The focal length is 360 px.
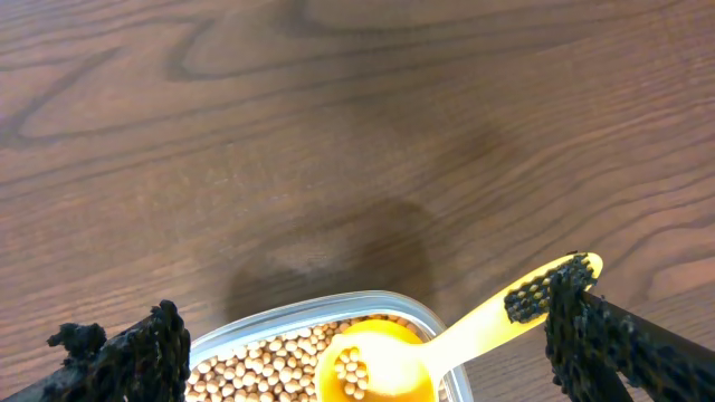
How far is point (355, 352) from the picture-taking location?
0.18 metres

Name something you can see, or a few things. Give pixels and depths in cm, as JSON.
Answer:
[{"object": "container", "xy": [279, 310], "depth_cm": 18.9}, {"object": "scoop", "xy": [384, 369], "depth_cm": 18.2}]

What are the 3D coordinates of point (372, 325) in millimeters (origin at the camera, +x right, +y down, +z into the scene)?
(9, 64, 185)

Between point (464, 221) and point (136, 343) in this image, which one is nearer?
point (136, 343)

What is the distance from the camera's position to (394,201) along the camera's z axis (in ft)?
0.85

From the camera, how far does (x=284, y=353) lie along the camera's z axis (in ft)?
0.68

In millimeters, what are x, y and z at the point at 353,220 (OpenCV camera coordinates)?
(0, 15, 259)

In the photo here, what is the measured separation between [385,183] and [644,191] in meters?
0.19

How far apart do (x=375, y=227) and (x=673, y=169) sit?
0.22m

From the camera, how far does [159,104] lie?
0.873 ft

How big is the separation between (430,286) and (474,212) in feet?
0.20

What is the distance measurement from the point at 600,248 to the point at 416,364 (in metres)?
0.17

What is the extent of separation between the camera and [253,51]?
0.881 feet

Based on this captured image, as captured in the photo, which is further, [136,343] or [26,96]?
[26,96]

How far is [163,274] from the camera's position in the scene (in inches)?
10.14

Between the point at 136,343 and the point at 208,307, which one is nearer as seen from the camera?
the point at 136,343

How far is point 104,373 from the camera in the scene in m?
0.07

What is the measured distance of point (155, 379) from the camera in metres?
0.08
